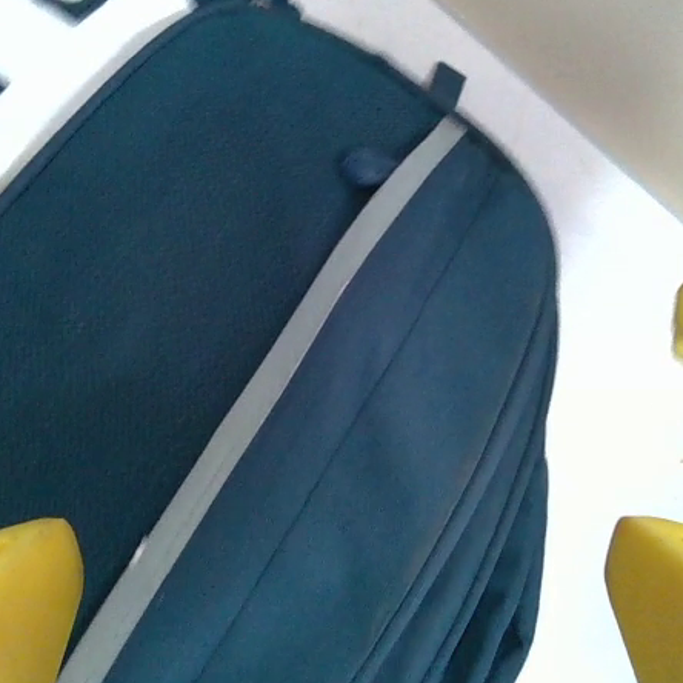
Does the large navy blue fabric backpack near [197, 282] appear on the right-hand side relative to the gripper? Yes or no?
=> no
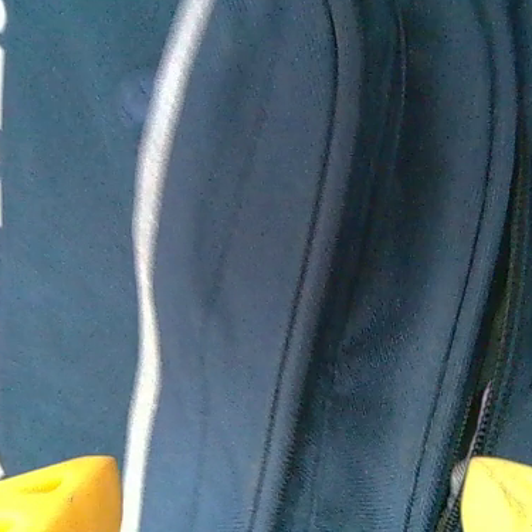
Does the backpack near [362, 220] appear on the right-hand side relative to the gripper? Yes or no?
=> yes
